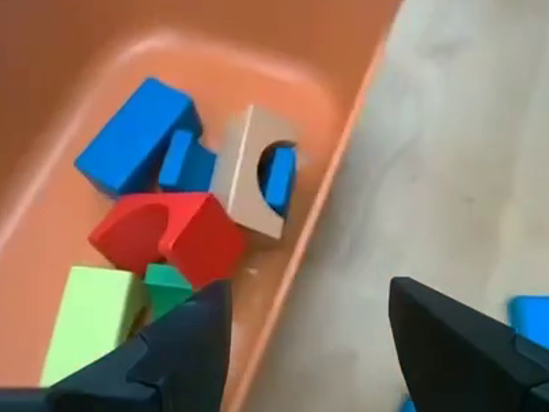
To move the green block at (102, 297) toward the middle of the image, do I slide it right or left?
Right
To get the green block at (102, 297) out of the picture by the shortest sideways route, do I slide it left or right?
Left
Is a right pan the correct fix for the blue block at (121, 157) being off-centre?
No
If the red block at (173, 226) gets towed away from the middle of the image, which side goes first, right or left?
Left
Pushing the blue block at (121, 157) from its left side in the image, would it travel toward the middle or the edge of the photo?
The middle
